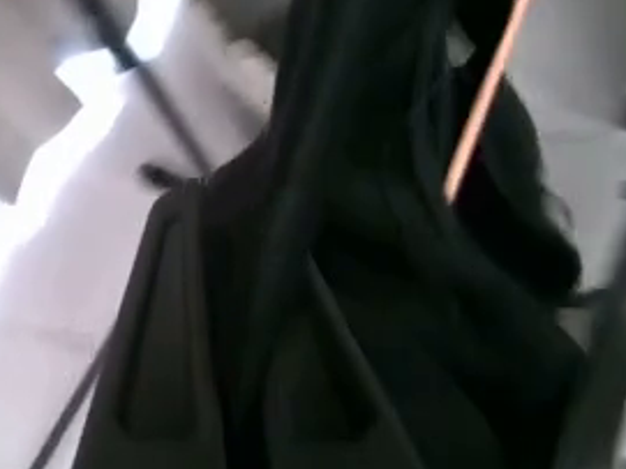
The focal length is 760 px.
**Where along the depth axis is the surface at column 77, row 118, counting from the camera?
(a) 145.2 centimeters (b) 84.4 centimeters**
a

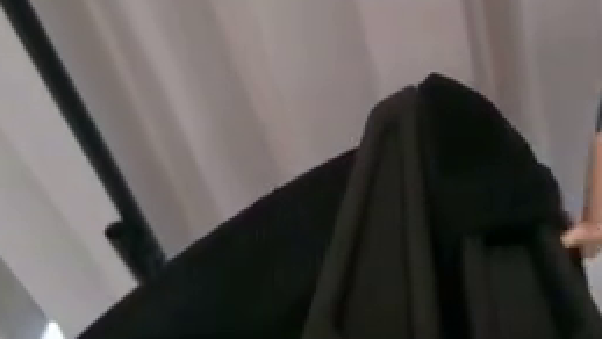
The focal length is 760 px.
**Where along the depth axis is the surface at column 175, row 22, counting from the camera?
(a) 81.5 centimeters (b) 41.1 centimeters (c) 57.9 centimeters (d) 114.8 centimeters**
d

